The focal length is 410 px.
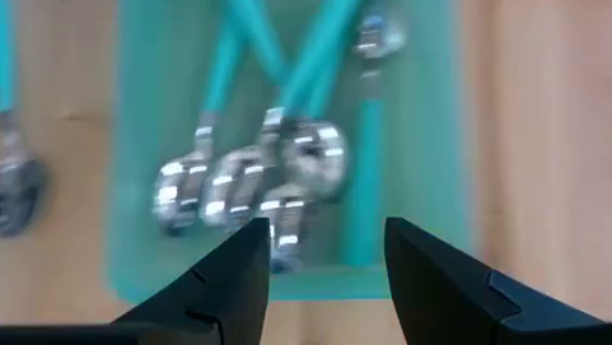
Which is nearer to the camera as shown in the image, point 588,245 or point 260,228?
point 260,228

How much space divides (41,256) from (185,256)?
0.094 meters

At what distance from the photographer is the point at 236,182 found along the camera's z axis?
0.843ft

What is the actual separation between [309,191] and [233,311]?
199 mm

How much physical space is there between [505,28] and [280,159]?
188 mm

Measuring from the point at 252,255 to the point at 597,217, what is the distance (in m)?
0.290

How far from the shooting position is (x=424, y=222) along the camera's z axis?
0.911 feet

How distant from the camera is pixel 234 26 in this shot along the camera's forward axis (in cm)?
27.9

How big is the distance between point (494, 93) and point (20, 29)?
1.094 ft

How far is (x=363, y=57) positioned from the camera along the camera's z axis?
0.289 m

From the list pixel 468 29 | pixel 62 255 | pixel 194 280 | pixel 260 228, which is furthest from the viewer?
pixel 468 29

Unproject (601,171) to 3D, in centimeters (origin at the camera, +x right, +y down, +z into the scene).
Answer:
(20.4, -0.1, 28.7)

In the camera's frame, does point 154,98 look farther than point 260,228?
Yes

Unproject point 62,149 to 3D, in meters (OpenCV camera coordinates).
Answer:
(-0.163, -0.015, 0.273)

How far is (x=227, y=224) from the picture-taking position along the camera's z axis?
25.9 cm

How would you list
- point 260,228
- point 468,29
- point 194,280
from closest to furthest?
1. point 194,280
2. point 260,228
3. point 468,29

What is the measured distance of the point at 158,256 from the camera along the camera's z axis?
26.8 centimetres

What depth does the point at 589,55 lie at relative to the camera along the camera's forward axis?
0.297 m

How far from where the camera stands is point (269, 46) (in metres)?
0.272

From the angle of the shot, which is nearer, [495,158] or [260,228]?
[260,228]

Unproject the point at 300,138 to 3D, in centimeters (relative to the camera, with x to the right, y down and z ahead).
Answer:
(-0.4, -2.2, 26.9)

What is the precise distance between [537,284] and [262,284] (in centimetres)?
25.1

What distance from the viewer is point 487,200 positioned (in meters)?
0.281
